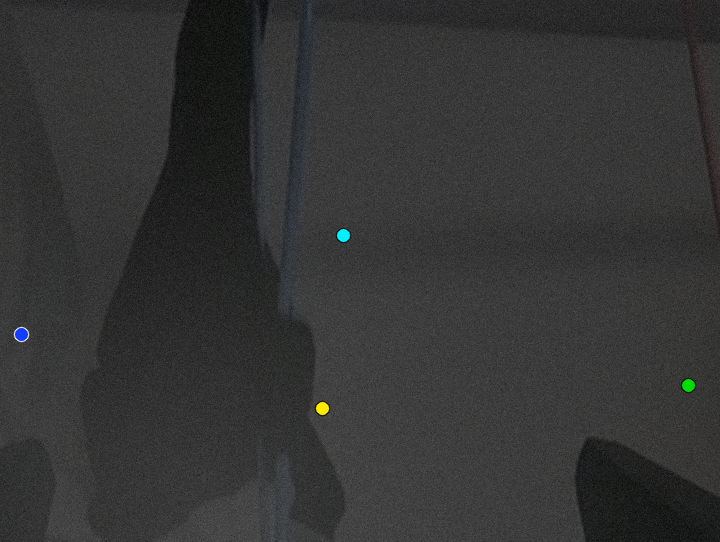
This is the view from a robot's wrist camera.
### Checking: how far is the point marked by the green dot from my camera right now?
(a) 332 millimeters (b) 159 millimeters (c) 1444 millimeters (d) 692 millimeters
d

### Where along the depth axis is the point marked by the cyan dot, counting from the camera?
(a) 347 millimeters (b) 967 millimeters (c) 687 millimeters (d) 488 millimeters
c

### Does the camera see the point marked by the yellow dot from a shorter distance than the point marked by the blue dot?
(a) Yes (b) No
b

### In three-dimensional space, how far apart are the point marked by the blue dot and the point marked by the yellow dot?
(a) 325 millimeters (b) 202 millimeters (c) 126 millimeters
b

